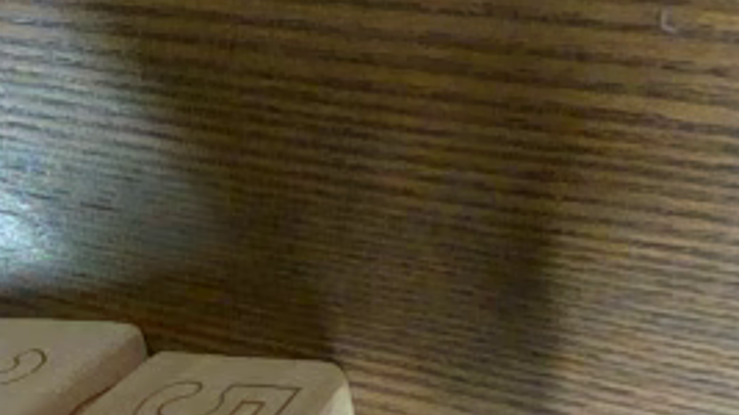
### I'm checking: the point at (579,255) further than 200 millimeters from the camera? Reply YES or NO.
NO

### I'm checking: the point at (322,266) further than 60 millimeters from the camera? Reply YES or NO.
YES

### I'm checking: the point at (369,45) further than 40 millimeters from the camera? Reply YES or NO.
YES

